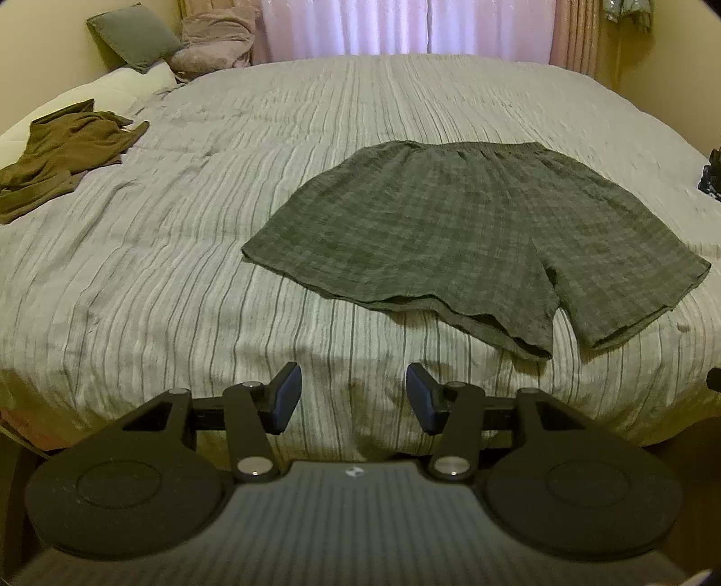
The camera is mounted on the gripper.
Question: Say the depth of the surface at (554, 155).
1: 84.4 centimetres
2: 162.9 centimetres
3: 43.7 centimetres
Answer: 3

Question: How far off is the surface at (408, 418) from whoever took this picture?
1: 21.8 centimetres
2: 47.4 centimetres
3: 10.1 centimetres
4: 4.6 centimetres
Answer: 1

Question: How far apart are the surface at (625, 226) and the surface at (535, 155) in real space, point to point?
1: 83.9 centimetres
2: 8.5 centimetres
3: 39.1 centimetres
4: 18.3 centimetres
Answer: 4

